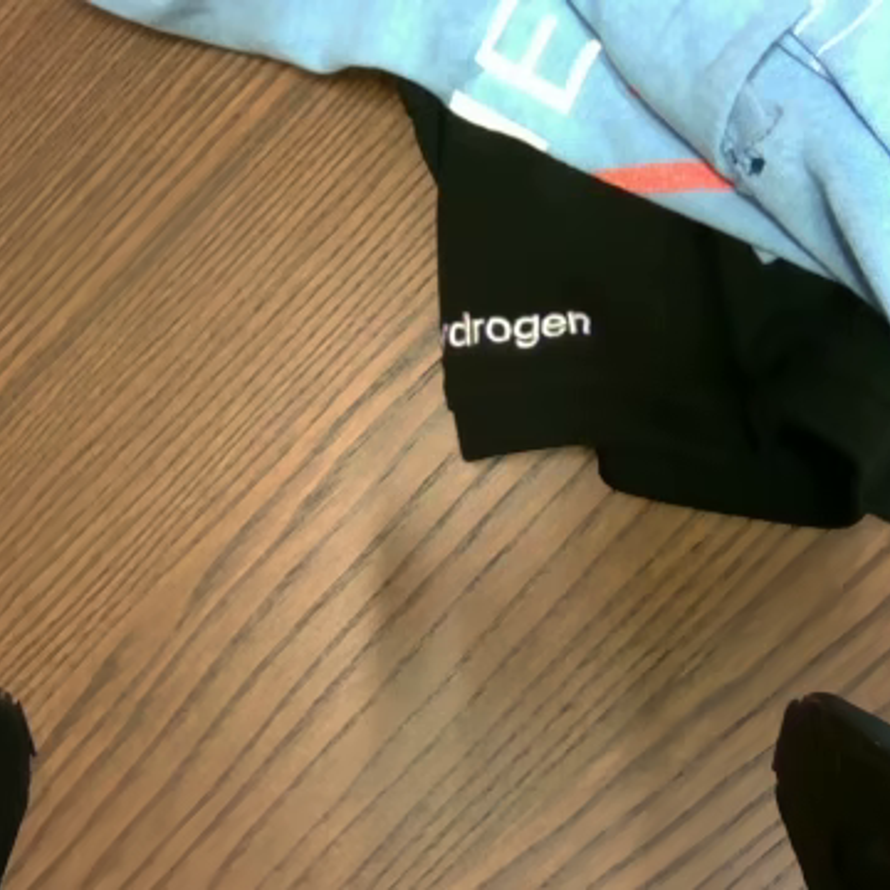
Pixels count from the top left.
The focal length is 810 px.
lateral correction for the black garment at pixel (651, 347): Right.
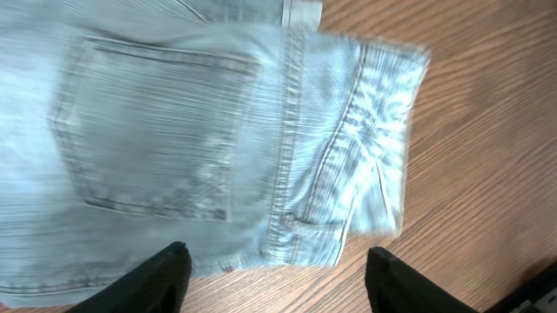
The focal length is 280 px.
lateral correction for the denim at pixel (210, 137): Left.
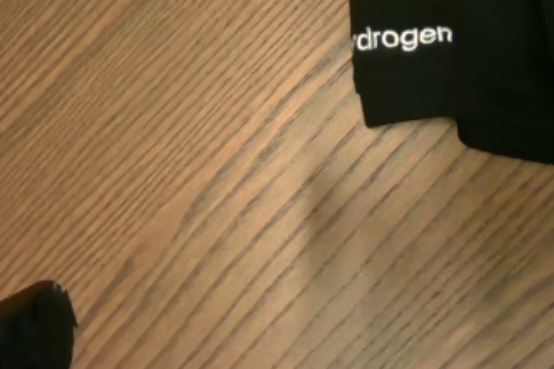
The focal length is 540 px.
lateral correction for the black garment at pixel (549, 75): Right.
